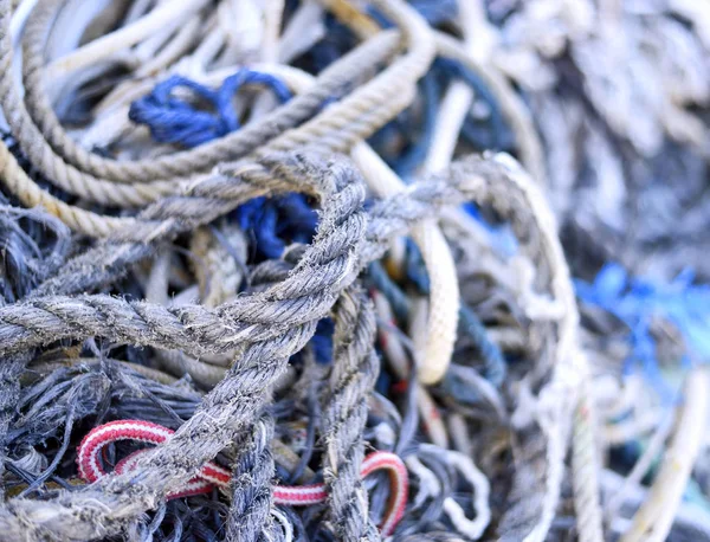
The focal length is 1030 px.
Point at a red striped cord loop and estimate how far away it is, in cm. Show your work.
Location: (224, 475)
Opposite edges: (79, 446), (406, 496)
Apparent span = √((406 - 79)² + (496 - 446)²) = 331 px
Physical span ≈ 20.0 cm
Depth = focal length · physical span / apparent span = 1030 · 20.0 / 331 = 62.2 cm
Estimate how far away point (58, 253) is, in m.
0.69
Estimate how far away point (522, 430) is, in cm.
75.4
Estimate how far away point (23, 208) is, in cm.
69.6
